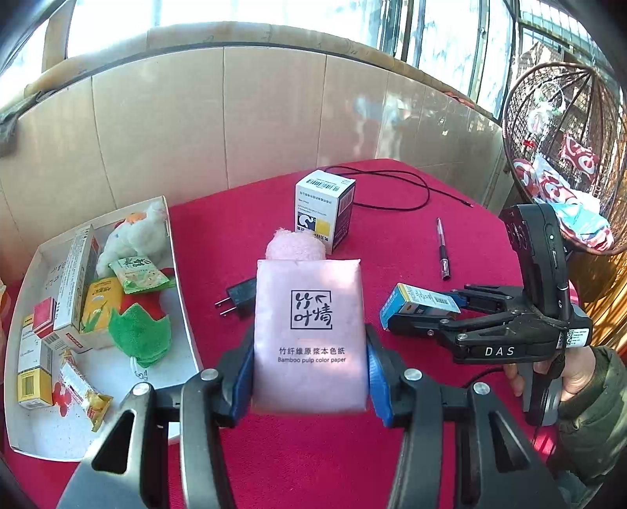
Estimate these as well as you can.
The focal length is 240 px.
depth difference (the spot at pixel (x=327, y=197) farther than the spot at pixel (x=257, y=353)) (cm) = 14.2
sensor-to-spot at pixel (x=251, y=158) distance (cm) = 38.4
camera range to the spot at pixel (x=466, y=280) (cm) = 27.3
the spot at pixel (x=219, y=329) vs the spot at pixel (x=346, y=79) farther = spot at pixel (x=346, y=79)
the spot at pixel (x=313, y=434) depth from viewpoint (cm) = 14.5
the spot at pixel (x=313, y=434)–the spot at pixel (x=251, y=158) distance (cm) = 40.5
measured distance the spot at pixel (x=346, y=79) to the spot at pixel (x=257, y=353) (cm) = 51.0
straight-line distance the spot at pixel (x=219, y=329) to the spot at pixel (x=327, y=197) (cm) = 16.4
